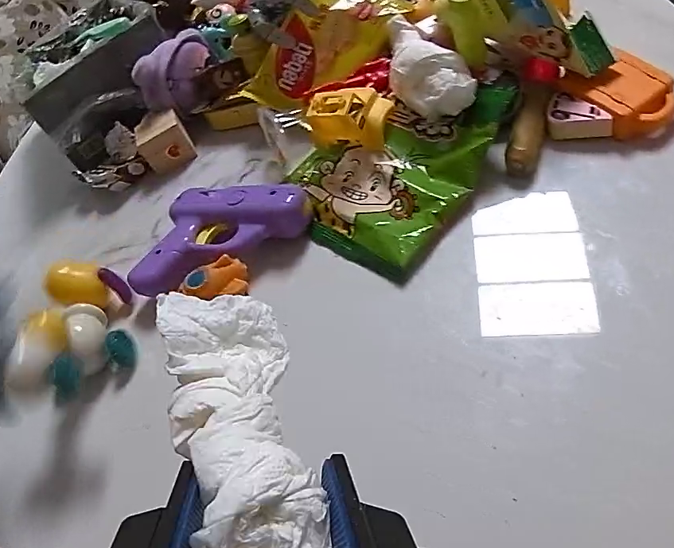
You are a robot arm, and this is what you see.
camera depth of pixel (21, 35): 153.8 cm
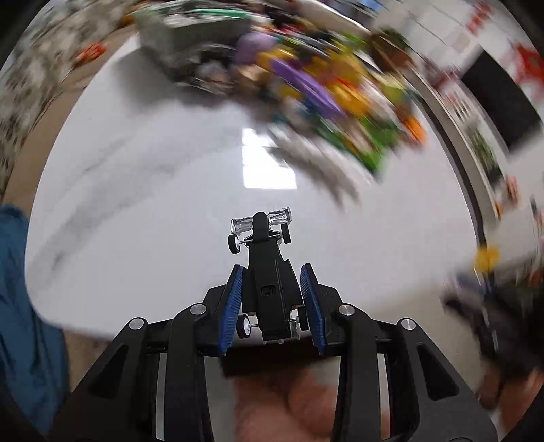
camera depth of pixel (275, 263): 11.1 cm
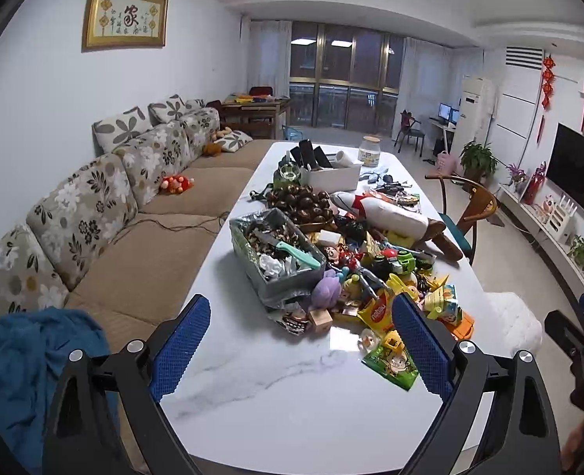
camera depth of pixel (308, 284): 48.1 cm
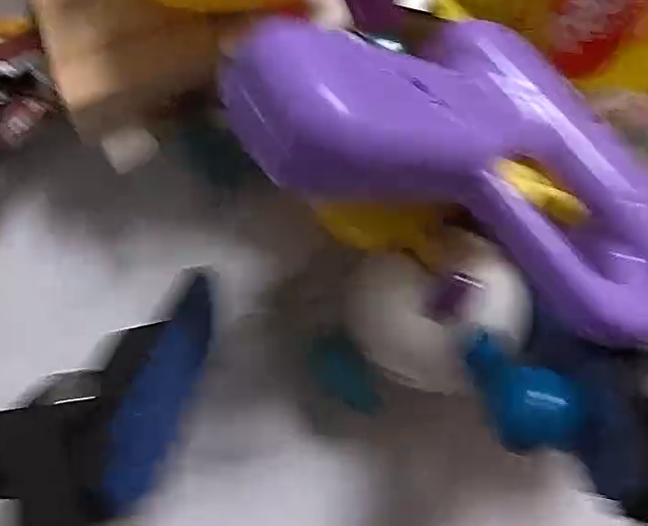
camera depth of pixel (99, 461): 7.1 cm
